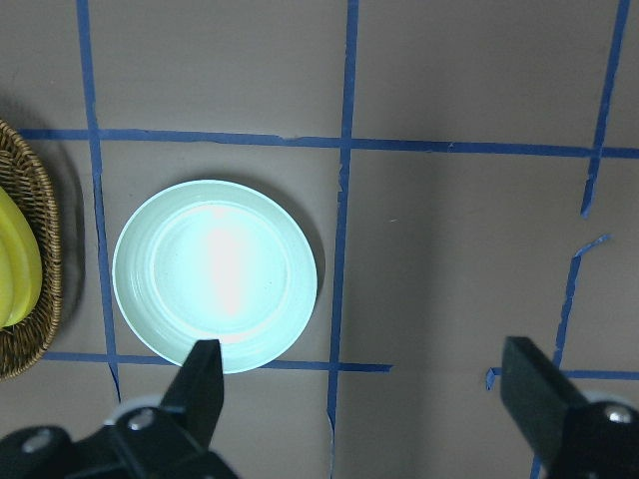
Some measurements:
<question>Is the gripper more to the left than the plate at <214, 261> is? Yes or no?</question>
<answer>no</answer>
<question>How far forward until the jaws are level with the plate at <214, 261>?</question>
<answer>about 300 millimeters</answer>
